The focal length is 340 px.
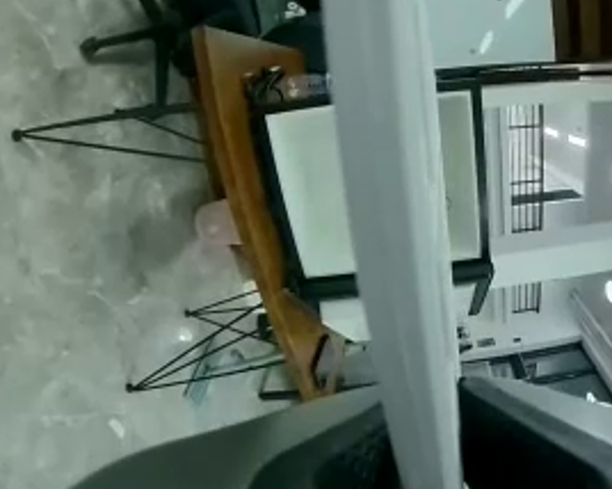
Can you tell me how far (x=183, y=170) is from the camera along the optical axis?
171.8 centimetres

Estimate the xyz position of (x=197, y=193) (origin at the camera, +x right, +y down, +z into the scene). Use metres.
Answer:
(-0.546, -0.248, 1.810)

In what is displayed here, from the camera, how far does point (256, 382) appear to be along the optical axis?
2080mm

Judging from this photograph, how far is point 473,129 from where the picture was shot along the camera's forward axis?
59.3 cm

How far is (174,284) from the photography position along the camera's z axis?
1609 mm

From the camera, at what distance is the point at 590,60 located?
1.514 metres

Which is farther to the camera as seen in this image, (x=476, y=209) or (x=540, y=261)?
(x=540, y=261)

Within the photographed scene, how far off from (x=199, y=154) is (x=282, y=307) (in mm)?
1259

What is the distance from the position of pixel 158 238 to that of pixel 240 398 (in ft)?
3.100

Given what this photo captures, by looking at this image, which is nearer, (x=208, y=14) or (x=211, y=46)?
(x=211, y=46)

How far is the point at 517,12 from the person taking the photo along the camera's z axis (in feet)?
4.833

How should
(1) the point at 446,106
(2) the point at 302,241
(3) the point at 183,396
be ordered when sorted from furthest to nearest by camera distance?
(3) the point at 183,396, (2) the point at 302,241, (1) the point at 446,106

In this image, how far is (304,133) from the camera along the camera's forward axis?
2.334ft

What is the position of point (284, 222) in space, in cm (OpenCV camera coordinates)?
(-4.9, -4.8, 80.4)

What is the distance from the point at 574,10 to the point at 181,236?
2700 millimetres

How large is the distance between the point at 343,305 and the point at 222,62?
57.4cm

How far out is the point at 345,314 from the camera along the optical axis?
0.822 meters
